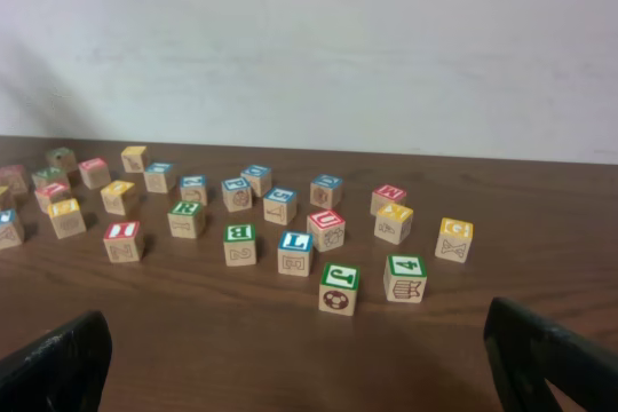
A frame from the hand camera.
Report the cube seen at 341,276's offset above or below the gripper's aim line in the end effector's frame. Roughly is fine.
12 cm down
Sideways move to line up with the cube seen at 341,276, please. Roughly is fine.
4 cm right
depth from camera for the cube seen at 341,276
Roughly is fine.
approx. 31 cm
